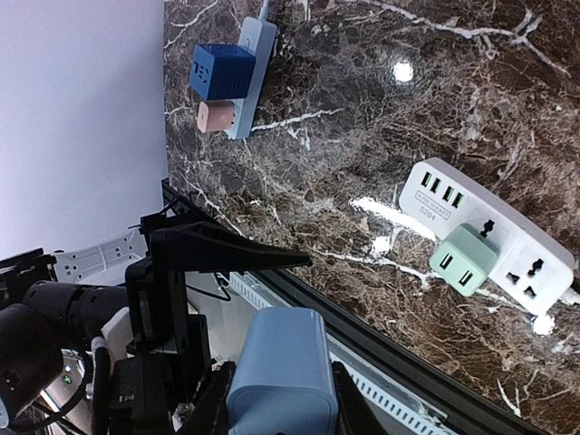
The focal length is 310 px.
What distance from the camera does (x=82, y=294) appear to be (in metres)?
0.176

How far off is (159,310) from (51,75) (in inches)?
27.24

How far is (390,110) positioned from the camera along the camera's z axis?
10.56 inches

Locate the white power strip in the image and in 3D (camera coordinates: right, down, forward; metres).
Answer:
(494, 227), at (0.158, 0.007, 0.193)

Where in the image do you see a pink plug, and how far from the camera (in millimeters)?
(217,116), 403 millimeters

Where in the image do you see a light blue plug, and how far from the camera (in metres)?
[277, 376], 0.069 metres

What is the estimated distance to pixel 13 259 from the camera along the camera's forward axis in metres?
0.337

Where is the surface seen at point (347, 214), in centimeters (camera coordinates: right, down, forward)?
(7.4, -0.4, 34.5)

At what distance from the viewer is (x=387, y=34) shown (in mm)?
243

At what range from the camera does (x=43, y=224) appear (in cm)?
62.1

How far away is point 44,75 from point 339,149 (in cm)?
66.8

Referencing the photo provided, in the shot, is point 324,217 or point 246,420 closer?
point 246,420

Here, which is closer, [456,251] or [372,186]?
[456,251]

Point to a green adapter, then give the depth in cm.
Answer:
(462, 258), 17.7 cm

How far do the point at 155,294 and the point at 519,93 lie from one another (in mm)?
280

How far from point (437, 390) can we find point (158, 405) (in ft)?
1.093

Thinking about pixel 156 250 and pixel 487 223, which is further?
pixel 487 223

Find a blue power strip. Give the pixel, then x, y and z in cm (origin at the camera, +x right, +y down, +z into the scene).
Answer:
(258, 55), at (-2.9, -20.3, 35.3)

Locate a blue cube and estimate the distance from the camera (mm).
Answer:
(222, 71), 333 mm

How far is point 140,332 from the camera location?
15.1 cm

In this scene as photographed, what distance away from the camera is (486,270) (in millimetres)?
169

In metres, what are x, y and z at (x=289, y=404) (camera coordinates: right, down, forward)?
(0.002, 0.045, 0.065)

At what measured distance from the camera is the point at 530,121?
0.174 metres
